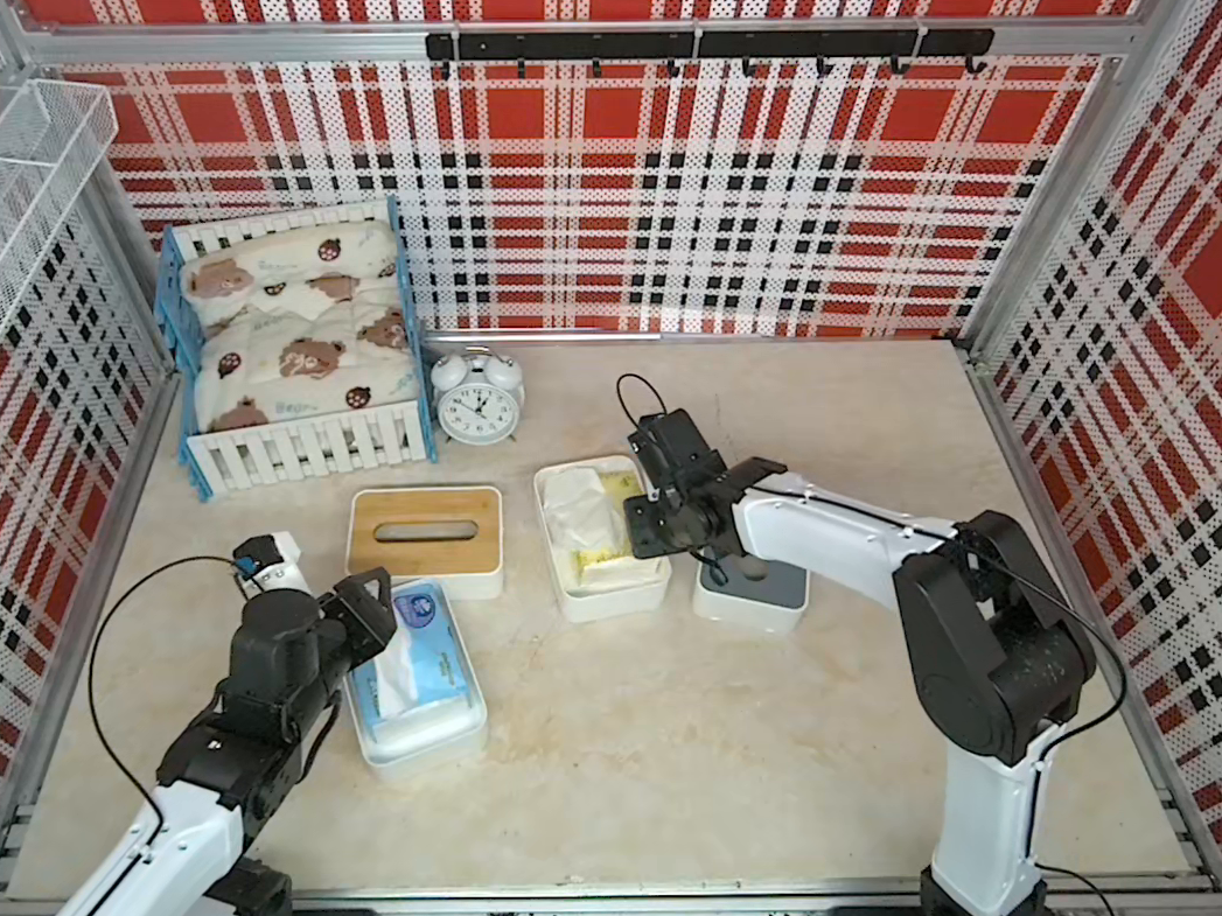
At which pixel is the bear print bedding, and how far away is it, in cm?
(292, 326), 113.3 cm
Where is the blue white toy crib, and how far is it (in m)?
(297, 350), 1.089 m
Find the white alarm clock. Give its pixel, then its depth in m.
(481, 393), 1.061 m
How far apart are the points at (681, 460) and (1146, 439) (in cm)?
56.4
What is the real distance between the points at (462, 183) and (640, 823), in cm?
77.4
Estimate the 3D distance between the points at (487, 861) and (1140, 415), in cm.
84.3
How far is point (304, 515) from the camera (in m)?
1.07
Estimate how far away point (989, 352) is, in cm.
125.3
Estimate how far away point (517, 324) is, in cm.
128.4
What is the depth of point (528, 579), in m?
1.01
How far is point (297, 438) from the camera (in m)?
1.03
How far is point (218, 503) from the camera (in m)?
1.07
